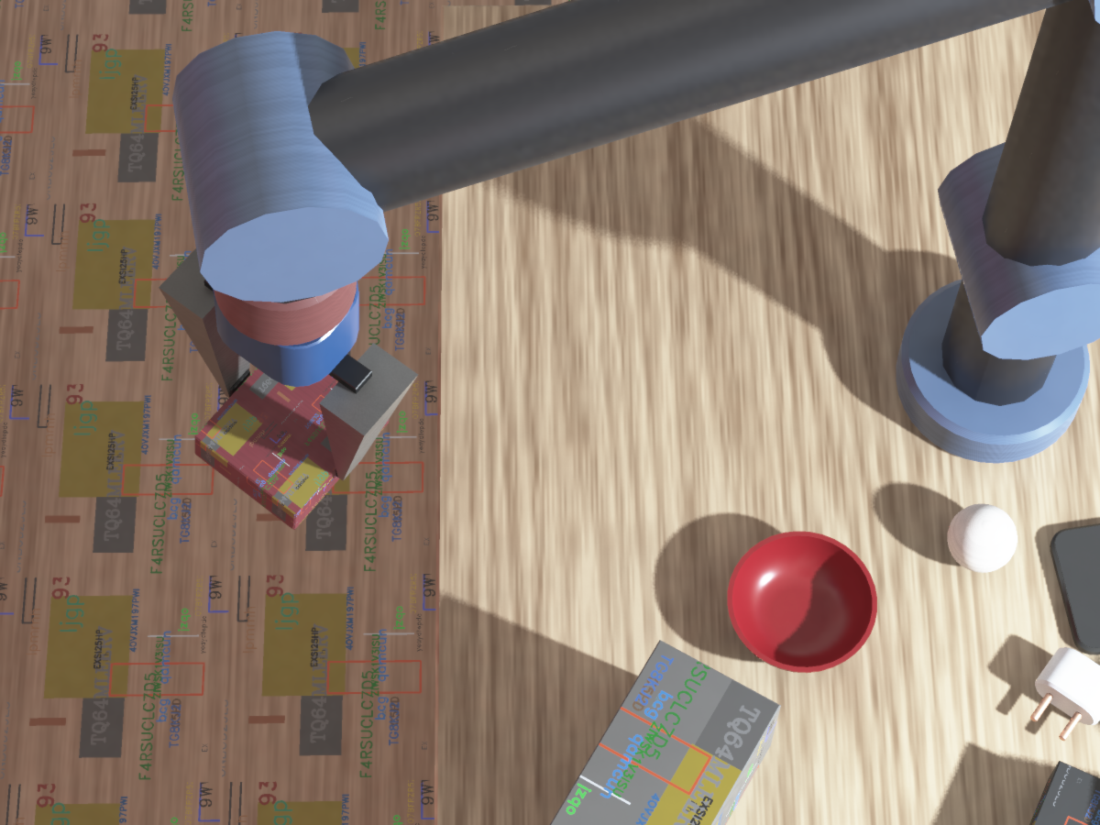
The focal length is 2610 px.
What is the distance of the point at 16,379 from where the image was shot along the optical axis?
2270mm

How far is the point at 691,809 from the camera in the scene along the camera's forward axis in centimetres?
138.6

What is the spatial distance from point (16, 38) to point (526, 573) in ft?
3.630

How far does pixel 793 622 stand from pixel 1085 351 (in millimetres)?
240

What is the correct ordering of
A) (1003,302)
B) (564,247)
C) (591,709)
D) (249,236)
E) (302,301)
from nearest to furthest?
1. (249,236)
2. (302,301)
3. (1003,302)
4. (591,709)
5. (564,247)

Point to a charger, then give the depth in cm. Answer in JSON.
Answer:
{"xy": [1070, 688], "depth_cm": 146.5}

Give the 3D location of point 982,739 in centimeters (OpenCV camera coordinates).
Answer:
(24.5, 18.5, 147.9)

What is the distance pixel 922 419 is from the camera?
154.1cm

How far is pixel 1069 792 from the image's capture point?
1.430m

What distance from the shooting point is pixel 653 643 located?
150.3cm

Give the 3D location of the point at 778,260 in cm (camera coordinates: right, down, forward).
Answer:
(14.1, -9.3, 160.8)

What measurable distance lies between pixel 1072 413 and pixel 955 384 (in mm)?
71

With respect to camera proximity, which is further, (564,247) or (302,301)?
(564,247)

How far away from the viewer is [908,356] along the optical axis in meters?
1.542

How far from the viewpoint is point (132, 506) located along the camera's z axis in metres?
2.220

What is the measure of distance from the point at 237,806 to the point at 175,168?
1.968 feet

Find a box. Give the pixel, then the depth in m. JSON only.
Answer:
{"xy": [273, 445], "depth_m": 1.423}

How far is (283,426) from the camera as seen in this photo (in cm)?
142.8

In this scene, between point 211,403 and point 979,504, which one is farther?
point 211,403
